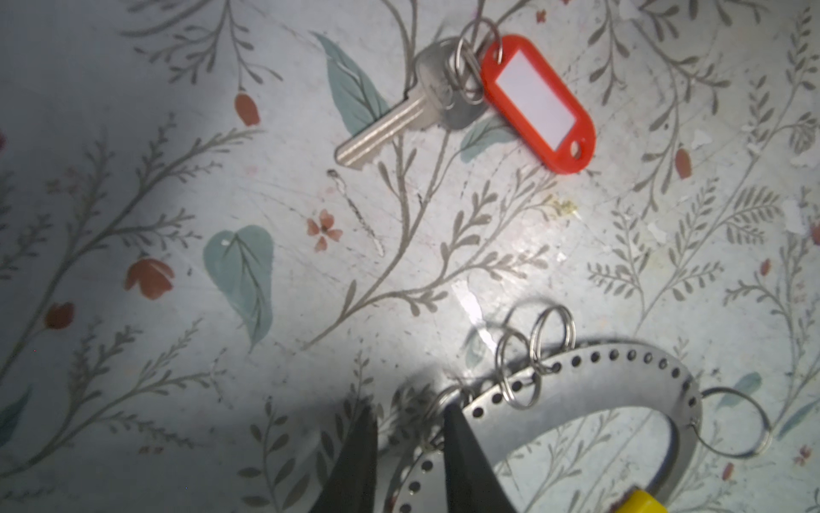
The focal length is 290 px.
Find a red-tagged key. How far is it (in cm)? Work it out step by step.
Location: (525, 89)
Opposite edges: (490, 47), (586, 165)
Size in pixels = sqrt((586 - 490)^2 + (165 - 47)^2) = 152 px
Physical size: about 4.9 cm
Depth = focal length * physical size / size in pixels = 290 * 4.9 / 152 = 9.3 cm
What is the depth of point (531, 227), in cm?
10.1
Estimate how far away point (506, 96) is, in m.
0.091
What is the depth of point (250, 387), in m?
0.090
